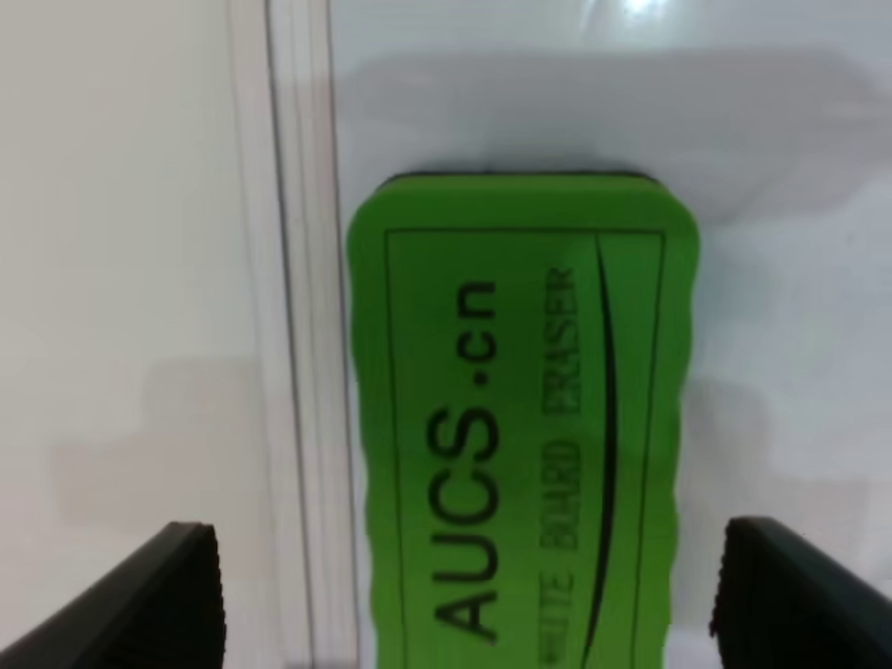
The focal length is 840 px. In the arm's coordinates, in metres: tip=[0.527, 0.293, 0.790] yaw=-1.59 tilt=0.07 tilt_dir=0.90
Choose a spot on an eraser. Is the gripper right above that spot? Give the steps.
Eraser: at (524, 417)
Where the gripper would land: (481, 427)
Offset right in the image ~ 0.008 m
Offset up in the image ~ 0.003 m
Image right, in the arm's axes = (cos(yaw), sin(yaw)) = (cos(-1.59), sin(-1.59)) = (-0.019, -1.000)
Image up, in the arm's axes = (-sin(yaw), cos(yaw)) = (1.000, -0.019)
Move = offset right * image right + offset up * image up = 0.008 * (-0.019, -1.000) + 0.003 * (1.000, -0.019) = (0.003, -0.008) m
Goal = tip + move = (0.527, 0.293) + (0.003, -0.008) = (0.530, 0.285) m
Distance to move = sqrt(0.003**2 + (-0.008)**2) = 0.009 m
Lined up (within 0.02 m)? 0.009 < 0.02, so yes
